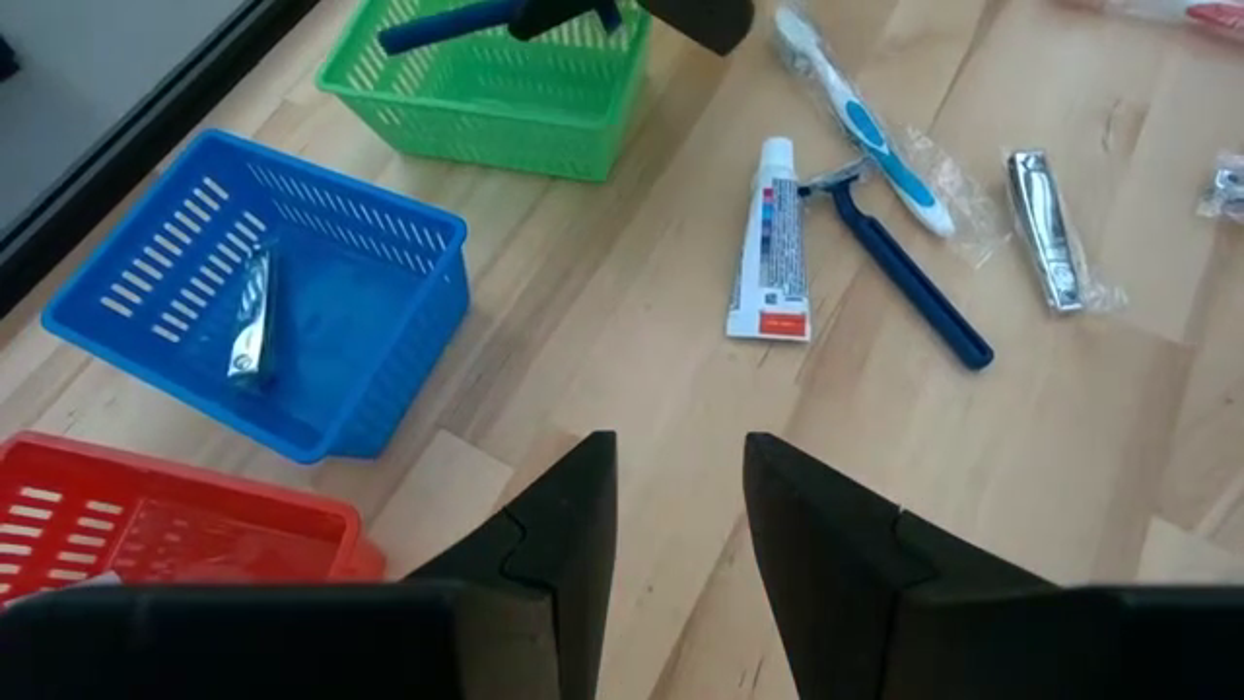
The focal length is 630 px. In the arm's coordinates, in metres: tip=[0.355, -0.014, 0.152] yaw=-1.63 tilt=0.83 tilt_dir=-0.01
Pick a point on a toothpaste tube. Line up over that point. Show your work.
Toothpaste tube: at (780, 245)
Going straight down, the gripper lands at: (679, 589)
Gap right in the image ≈ 0.053 m
Gap up in the image ≈ 0.144 m
Image right, in the arm's axes = (cos(yaw), sin(yaw)) = (cos(-1.63), sin(-1.63)) = (-0.059, -0.998)
Image up, in the arm's axes = (-sin(yaw), cos(yaw)) = (0.998, -0.059)
Move = gap right * image right + gap up * image up = 0.053 * (-0.059, -0.998) + 0.144 * (0.998, -0.059) = (0.141, -0.061) m
New position = tip + move = (0.355, -0.014) + (0.141, -0.061) = (0.496, -0.075) m
Length of the move = sqrt(0.141^2 + (-0.061)^2) = 0.154 m
Lined up to begin with (within 0.02 m)? 0.154 >= 0.02, so no
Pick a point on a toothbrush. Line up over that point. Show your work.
Toothbrush: at (867, 127)
Going straight down, the gripper lands at: (679, 589)
Gap right in the image ≈ 0.105 m
Gap up in the image ≈ 0.218 m
Image right, in the arm's axes = (cos(yaw), sin(yaw)) = (cos(-1.63), sin(-1.63)) = (-0.059, -0.998)
Image up, in the arm's axes = (-sin(yaw), cos(yaw)) = (0.998, -0.059)
Move = gap right * image right + gap up * image up = 0.105 * (-0.059, -0.998) + 0.218 * (0.998, -0.059) = (0.211, -0.118) m
New position = tip + move = (0.355, -0.014) + (0.211, -0.118) = (0.566, -0.132) m
Length of the move = sqrt(0.211^2 + (-0.118)^2) = 0.242 m
Lined up to begin with (within 0.02 m)? 0.242 >= 0.02, so no
